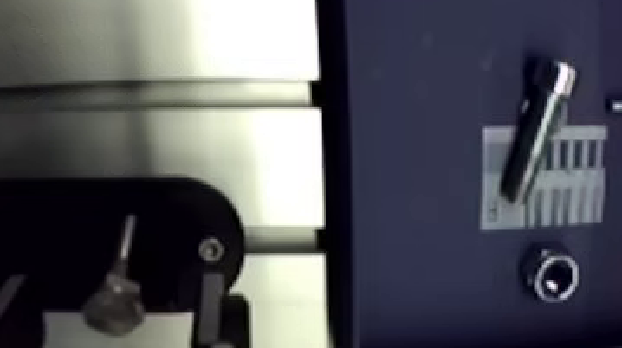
Determine whether the spot at (129, 347) is located at a distance greater than 7 inches from the camera. (yes/no)
=> Yes.
Depth ordering question: the spot at (456, 23) in front of the spot at (115, 324) relative to the camera? (yes/no)
=> No.
What's the range from the camera to the spot at (518, 83)? Reply in plain English.
=> By my estimate, the spot at (518, 83) is 8.6 inches from the camera.
what depth is the spot at (408, 163) at
Reply in plain English.
=> The camera is separated from the spot at (408, 163) by 8.6 inches.
Depth estimate for the spot at (262, 257), please. Reply in plain English.
=> Looking through the camera, the spot at (262, 257) is about 8.9 inches away.
The spot at (47, 87) is how far from the camera? Reply in plain English.
=> The estimated depth of the spot at (47, 87) from the camera is 8.4 inches.
How long would a straight line from the spot at (518, 83) to the spot at (262, 257) be? Reply in plain English.
=> The spot at (518, 83) and the spot at (262, 257) are 4.2 inches apart.
